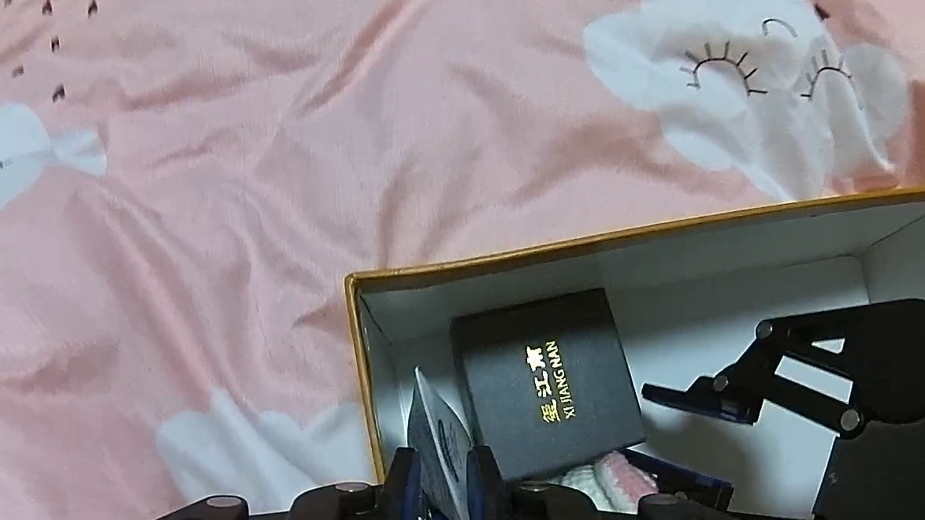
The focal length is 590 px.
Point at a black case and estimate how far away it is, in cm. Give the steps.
Position in the image: (548, 384)
Edge pixels: (470, 406), (624, 360)
Span in pixels = sqrt((624 - 470)^2 + (406 - 360)^2) = 161 px
Real span: about 6.9 cm
Distance = focal length * real span / span in pixels = 590 * 6.9 / 161 = 25.3 cm
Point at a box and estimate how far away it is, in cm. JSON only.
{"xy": [676, 231], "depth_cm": 19.1}
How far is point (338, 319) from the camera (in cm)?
25.6
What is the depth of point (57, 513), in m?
0.17
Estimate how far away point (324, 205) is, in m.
0.27
